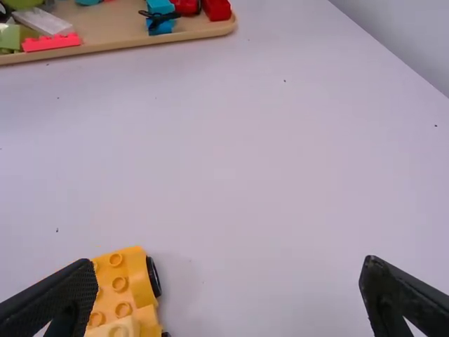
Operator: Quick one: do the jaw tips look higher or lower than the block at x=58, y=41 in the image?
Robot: Lower.
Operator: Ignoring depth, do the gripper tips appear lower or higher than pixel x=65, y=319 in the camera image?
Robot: Higher.
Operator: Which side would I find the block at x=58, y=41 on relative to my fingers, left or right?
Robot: Left.
